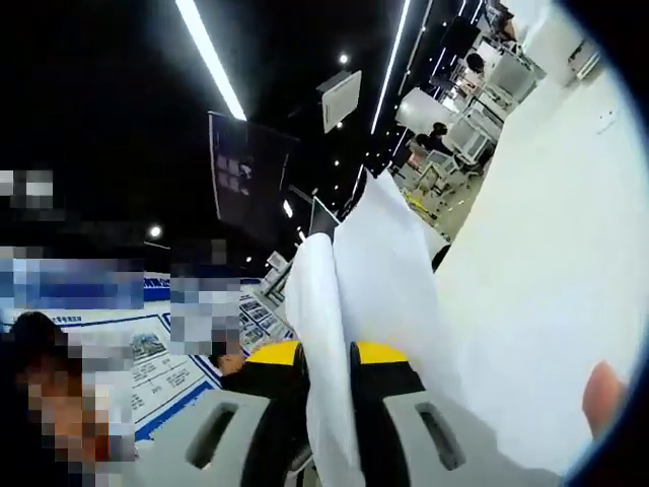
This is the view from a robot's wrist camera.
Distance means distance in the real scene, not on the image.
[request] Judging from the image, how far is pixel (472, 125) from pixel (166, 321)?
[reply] 4257 mm
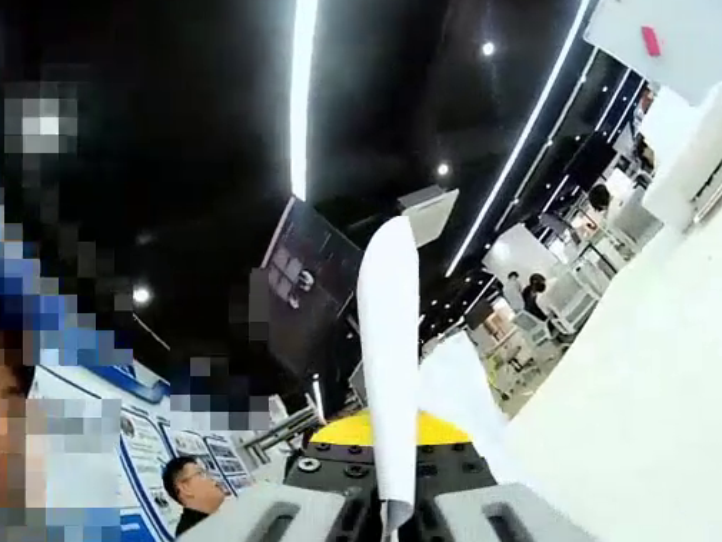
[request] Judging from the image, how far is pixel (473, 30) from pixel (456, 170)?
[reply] 1912 mm
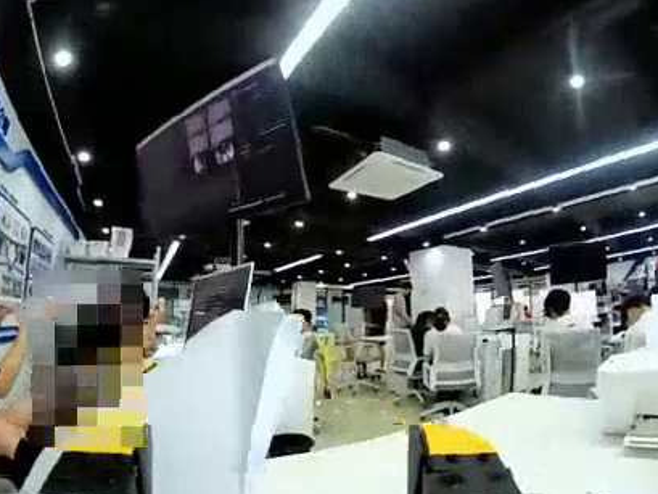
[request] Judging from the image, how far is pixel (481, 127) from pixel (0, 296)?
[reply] 4638 mm
